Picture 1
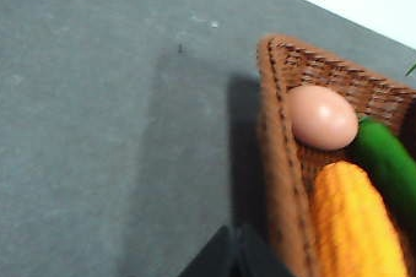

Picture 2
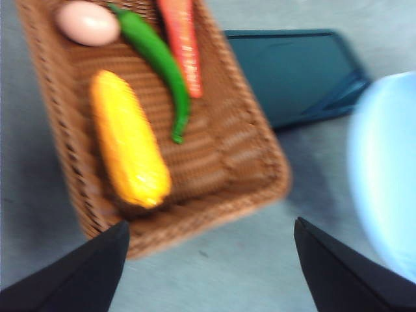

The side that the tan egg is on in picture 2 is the left.
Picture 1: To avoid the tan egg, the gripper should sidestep left.
